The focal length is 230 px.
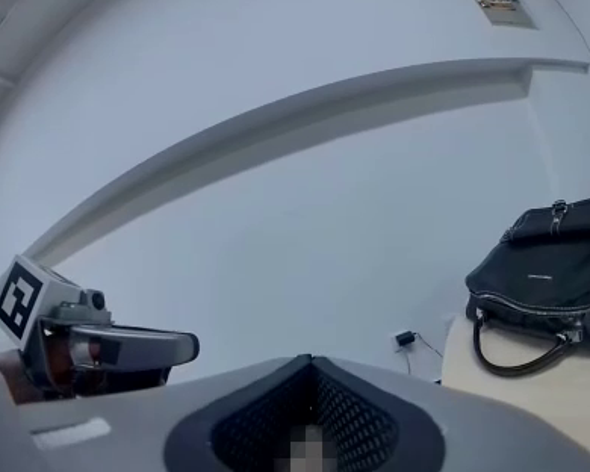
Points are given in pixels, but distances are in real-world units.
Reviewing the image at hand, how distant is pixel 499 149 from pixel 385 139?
58.8 cm

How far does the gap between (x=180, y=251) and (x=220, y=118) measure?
1.915 ft

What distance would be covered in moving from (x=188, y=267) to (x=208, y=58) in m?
0.887

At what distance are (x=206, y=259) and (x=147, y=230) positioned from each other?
1.110 feet

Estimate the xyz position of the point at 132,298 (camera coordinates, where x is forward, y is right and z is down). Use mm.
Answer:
(1014, -835, 312)

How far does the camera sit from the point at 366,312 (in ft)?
2.960

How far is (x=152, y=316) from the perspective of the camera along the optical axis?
3.301 feet

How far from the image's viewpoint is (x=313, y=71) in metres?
0.734

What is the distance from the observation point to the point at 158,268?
3.235 ft

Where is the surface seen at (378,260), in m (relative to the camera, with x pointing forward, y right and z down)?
(0.887, 0.342, 0.101)

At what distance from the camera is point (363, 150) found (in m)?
0.876

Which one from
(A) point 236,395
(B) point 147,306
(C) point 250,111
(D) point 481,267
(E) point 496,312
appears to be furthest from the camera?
(B) point 147,306

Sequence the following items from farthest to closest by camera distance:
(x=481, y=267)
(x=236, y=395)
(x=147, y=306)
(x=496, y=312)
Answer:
(x=147, y=306), (x=481, y=267), (x=496, y=312), (x=236, y=395)

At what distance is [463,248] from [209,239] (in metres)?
1.107

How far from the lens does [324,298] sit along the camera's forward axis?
916mm

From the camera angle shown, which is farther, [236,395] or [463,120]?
[463,120]

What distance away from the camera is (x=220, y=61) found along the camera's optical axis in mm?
769

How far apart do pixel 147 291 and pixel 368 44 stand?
1.445 meters

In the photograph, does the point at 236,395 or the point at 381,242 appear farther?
the point at 381,242

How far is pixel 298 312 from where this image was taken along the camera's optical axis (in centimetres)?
93.0

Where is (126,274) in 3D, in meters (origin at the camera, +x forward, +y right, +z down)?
(1.011, -0.858, 0.188)

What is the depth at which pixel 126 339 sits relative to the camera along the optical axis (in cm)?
13.2

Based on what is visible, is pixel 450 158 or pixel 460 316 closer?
pixel 460 316
